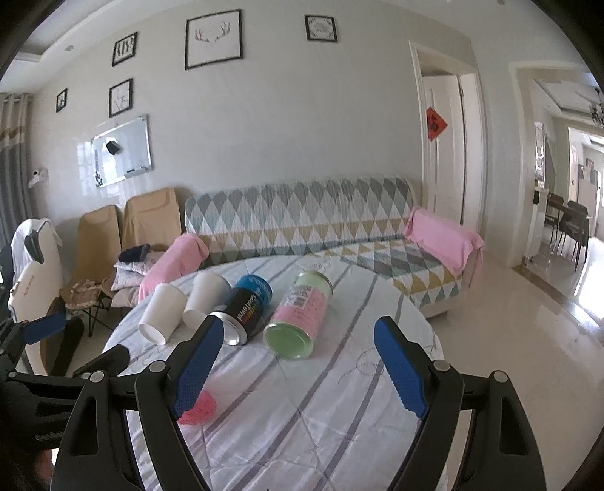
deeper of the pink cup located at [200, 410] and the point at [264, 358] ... The point at [264, 358].
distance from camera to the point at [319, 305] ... 12.1 in.
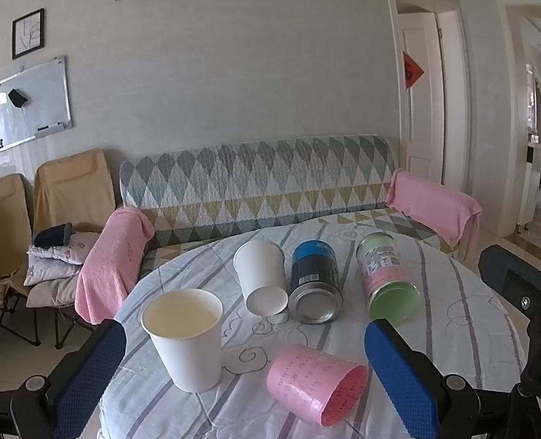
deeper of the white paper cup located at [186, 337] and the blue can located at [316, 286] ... The blue can.
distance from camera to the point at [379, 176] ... 63.7 in.
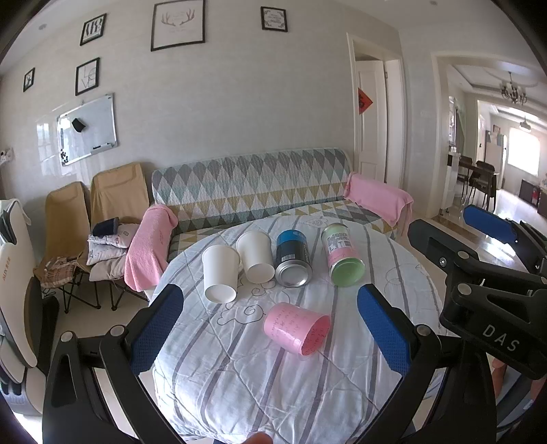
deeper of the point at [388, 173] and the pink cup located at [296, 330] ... The point at [388, 173].
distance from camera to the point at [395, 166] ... 90.6 in.
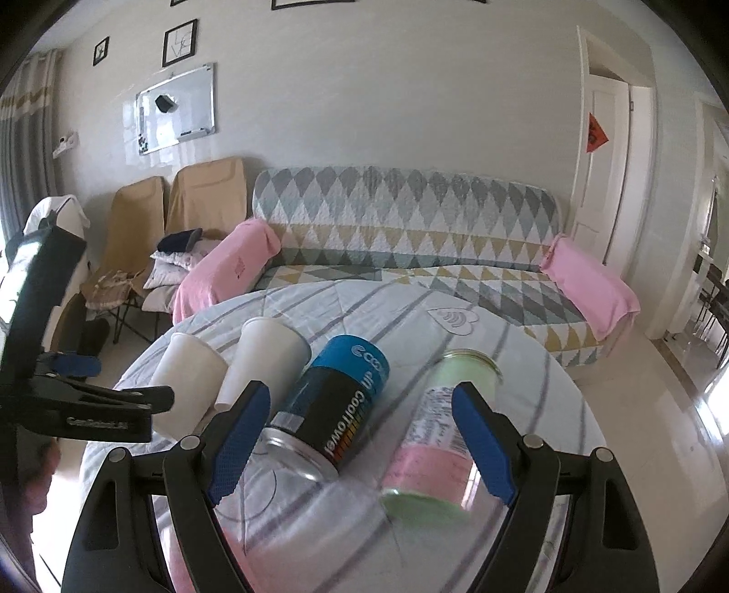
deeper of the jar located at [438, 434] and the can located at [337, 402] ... The can.
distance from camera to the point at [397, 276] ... 46.3 in.
